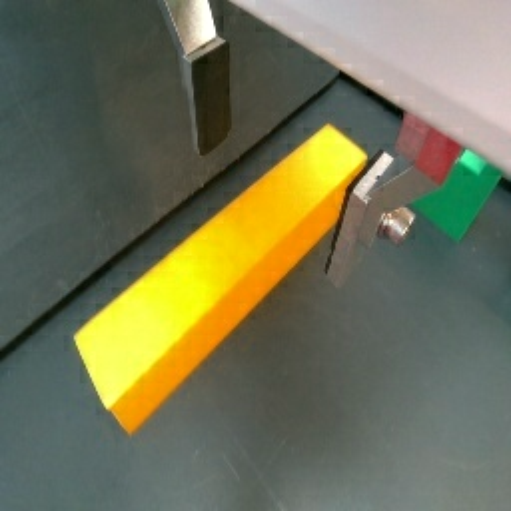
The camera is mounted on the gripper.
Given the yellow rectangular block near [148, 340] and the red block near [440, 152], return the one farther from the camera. the yellow rectangular block
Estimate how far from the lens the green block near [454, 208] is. 8.7 inches
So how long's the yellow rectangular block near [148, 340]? 7.7 inches
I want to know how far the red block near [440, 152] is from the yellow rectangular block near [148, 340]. 5.3 inches
